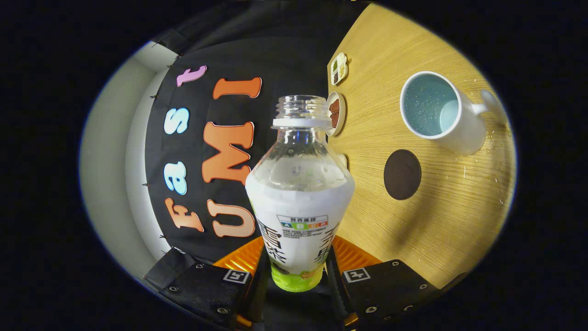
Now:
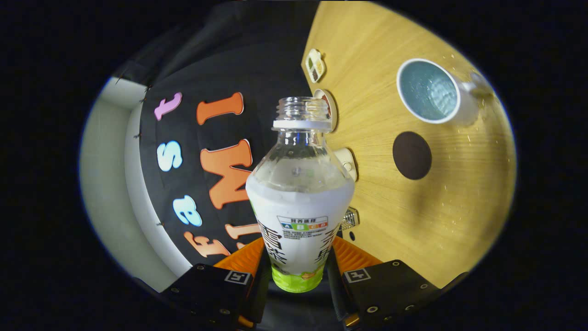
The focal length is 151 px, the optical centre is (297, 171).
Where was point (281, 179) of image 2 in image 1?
moved
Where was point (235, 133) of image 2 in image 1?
[244, 114]
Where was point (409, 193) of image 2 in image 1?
[388, 212]
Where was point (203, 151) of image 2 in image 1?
[209, 123]
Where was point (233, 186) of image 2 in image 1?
[227, 163]
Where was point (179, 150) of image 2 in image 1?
[187, 118]
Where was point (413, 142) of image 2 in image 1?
[407, 162]
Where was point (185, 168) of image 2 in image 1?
[187, 136]
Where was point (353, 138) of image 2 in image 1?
[352, 146]
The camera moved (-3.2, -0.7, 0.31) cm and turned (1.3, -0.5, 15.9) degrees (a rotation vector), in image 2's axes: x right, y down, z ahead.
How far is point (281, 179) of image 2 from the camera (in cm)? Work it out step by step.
Match in image 1: it moved, so can't triangulate
Depth ≈ 7.4 cm
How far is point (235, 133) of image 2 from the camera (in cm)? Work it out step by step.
Match in image 1: (244, 114)
Lens distortion: too large to triangulate
Depth ≈ 68.6 cm
